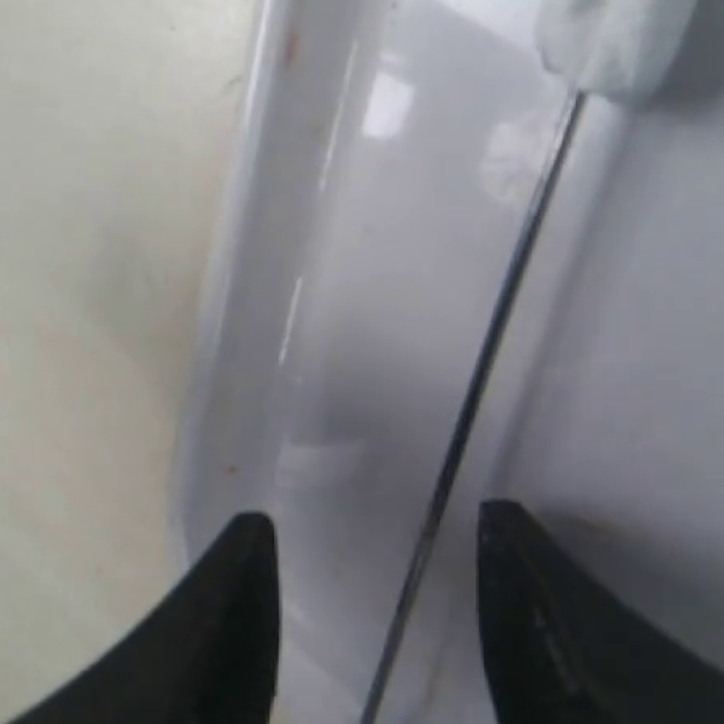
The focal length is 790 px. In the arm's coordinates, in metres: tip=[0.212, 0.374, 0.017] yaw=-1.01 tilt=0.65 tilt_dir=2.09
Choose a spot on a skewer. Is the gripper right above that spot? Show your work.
Skewer: pixel (470, 403)
Going straight down, the gripper lands at: (460, 513)
Gap right in the image ≈ 0.000 m
Gap up in the image ≈ 0.020 m
Image right, in the arm's axes = (cos(yaw), sin(yaw)) = (cos(-1.01), sin(-1.01)) = (0.532, -0.847)
Image up, in the arm's axes = (-sin(yaw), cos(yaw)) = (0.847, 0.532)
Move = gap right × image right + gap up × image up = 0.000 × (0.532, -0.847) + 0.020 × (0.847, 0.532) = (0.017, 0.011) m
Goal = tip + move = (0.212, 0.374) + (0.017, 0.011) = (0.229, 0.385) m
Length of the move = √(0.017² + 0.011²) = 0.02025 m
Lined up (within 0.02 m)? 0.02025 ≥ 0.02, so no
